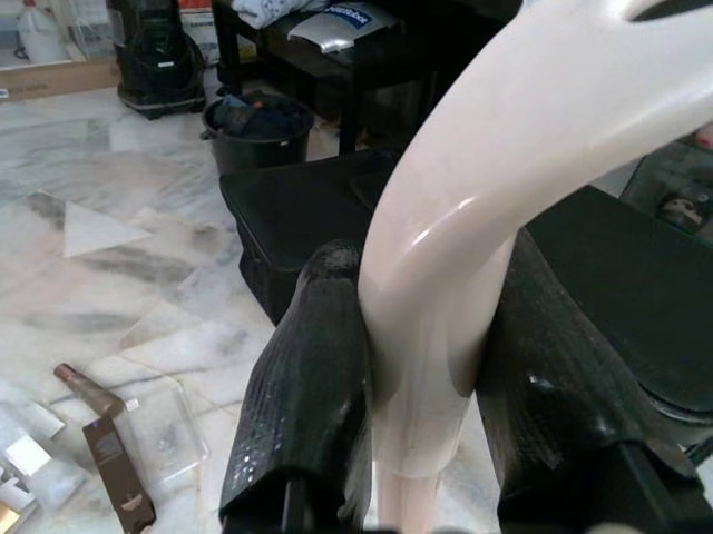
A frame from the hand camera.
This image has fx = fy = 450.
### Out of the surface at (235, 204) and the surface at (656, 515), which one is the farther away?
surface at (235, 204)

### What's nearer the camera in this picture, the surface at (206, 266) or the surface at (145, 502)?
surface at (145, 502)

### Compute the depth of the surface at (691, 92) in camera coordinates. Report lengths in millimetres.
61

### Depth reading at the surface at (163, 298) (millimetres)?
1002

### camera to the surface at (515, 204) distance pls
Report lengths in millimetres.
71

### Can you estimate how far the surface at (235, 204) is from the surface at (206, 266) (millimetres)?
271

